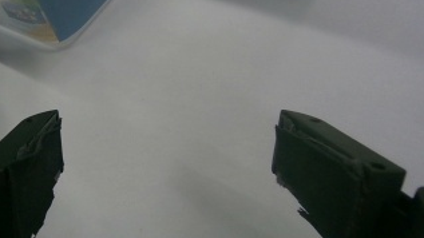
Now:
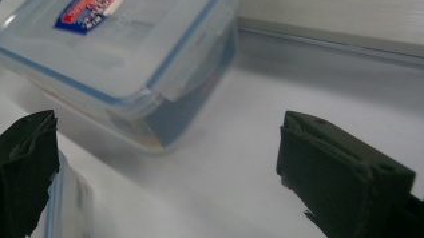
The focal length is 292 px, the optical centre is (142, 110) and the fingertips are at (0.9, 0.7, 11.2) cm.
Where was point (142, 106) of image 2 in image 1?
out of view
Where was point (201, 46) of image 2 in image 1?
out of view
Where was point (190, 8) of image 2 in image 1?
out of view
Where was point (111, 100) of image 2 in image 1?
out of view
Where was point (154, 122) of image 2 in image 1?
[46, 2]
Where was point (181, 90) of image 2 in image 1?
out of view
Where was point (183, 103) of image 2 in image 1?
out of view
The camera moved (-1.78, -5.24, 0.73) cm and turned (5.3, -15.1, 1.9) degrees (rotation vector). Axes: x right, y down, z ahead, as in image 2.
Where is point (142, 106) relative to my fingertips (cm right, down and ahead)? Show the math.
In image 1: out of view, so can't triangulate
Estimated depth ≈ 15.6 cm
Right of the camera = (x − centre x) × depth / focal length = (142 − 142) × 15.6 / 292 = 0.0 cm
Down from the camera = (y − centre y) × depth / focal length = (106 − 110) × 15.6 / 292 = -0.2 cm
From the fingertips = (right, down, depth) − fingertips = (0.0, -0.2, 15.6) − (0.9, 0.7, 11.2) = (-0.9, -0.9, 4.4) cm
Between the fingers? no
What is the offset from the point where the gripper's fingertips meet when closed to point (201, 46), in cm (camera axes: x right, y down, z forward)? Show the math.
In image 1: out of view, so can't triangulate
Estimated depth ≈ 16.9 cm
Right of the camera = (x − centre x) × depth / focal length = (201 − 142) × 16.9 / 292 = 3.4 cm
Down from the camera = (y − centre y) × depth / focal length = (46 − 110) × 16.9 / 292 = -3.7 cm
From the fingertips = (right, down, depth) − fingertips = (3.4, -3.7, 16.9) − (0.9, 0.7, 11.2) = (2.5, -4.4, 5.7) cm
Between the fingers? no
